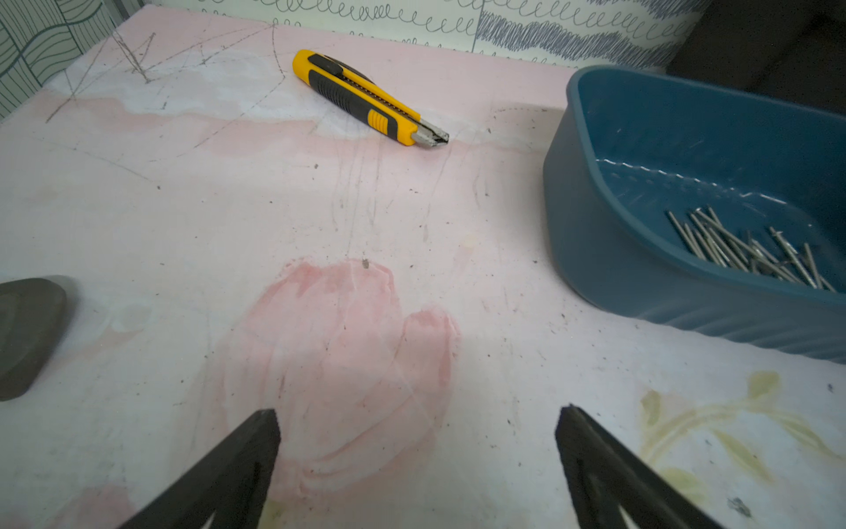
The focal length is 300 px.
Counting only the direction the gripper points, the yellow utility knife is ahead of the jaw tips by 19.8 centimetres.
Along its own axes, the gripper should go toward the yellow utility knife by 3.9 centimetres to the left and 8.7 centimetres up.
